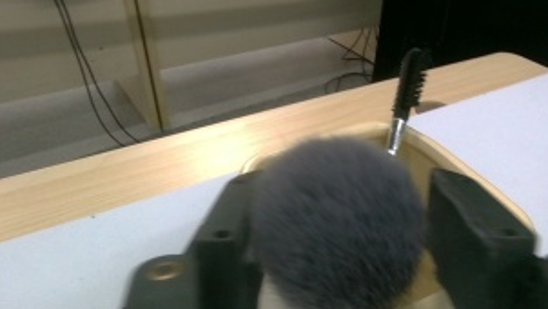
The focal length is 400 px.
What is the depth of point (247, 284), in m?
0.073
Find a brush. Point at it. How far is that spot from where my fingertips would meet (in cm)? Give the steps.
Where the fingertips would meet: at (344, 202), depth ≈ 11.4 cm
Brush: at (334, 202), depth ≈ 6.5 cm
Forward = object depth − fingertip depth = 6.5 − 11.4 = -4.9 cm
Right of the fingertips ≈ -0.6 cm
Down from the fingertips ≈ -0.3 cm
Total distance = √(forward² + right² + down²) = √((-4.9)² + (-0.6)² + (-0.3)²) = 4.9 cm
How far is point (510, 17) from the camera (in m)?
1.142
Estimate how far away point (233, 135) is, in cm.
37.6
